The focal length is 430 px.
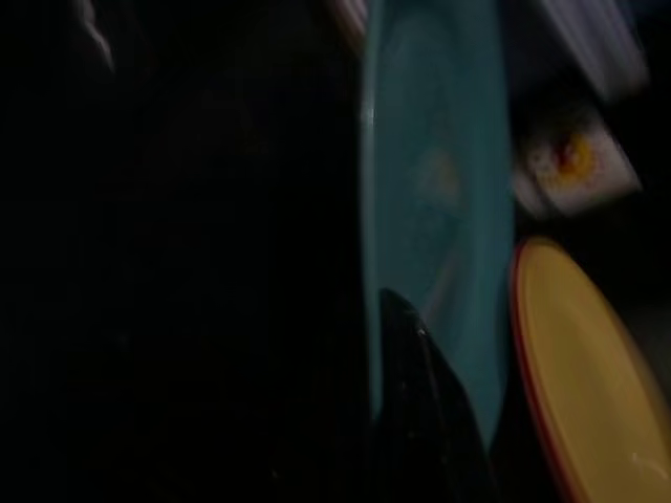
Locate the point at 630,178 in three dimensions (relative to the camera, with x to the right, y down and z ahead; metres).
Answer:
(0.256, -0.062, 0.371)

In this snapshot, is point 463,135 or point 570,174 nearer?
point 463,135

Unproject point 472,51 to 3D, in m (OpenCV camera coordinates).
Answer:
(0.060, -0.089, 0.190)

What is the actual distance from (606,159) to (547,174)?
1.88 inches

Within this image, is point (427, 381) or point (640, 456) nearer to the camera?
point (427, 381)

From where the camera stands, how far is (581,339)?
0.913 feet

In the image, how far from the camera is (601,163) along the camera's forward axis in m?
0.370

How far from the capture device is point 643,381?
30.3 centimetres

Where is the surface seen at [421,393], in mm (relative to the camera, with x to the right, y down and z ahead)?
(14, 24, 69)

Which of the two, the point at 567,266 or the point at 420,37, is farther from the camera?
the point at 567,266

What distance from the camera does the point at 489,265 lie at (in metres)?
0.218

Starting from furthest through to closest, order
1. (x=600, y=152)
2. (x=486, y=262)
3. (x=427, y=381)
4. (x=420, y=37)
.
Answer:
(x=600, y=152) > (x=486, y=262) > (x=420, y=37) > (x=427, y=381)

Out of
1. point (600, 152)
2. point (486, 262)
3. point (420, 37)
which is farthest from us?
point (600, 152)

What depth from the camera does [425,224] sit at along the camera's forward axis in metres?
0.165

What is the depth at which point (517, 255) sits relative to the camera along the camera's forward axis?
238mm

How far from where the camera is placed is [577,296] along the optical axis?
0.295 meters

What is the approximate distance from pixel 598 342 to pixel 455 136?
0.197 metres

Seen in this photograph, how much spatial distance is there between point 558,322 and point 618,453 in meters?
0.079

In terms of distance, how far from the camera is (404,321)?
82mm

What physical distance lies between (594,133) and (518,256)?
0.686ft

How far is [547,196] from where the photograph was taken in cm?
39.8

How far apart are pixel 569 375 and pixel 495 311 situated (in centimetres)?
6.5
